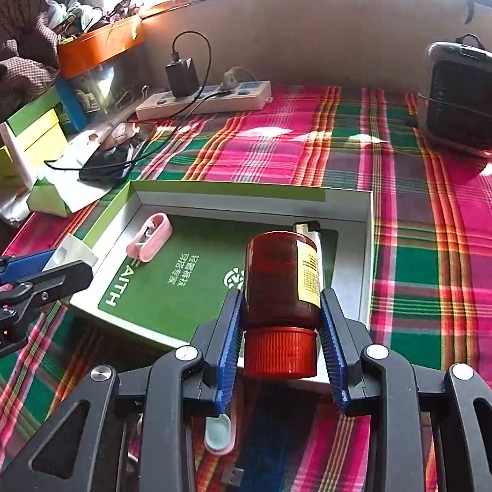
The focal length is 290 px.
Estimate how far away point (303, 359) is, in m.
0.094
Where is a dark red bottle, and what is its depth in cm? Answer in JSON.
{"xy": [280, 318], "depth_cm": 9.9}
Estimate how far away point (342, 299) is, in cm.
19.4
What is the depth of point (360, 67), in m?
0.460
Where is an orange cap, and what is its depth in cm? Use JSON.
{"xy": [278, 354], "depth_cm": 9.3}
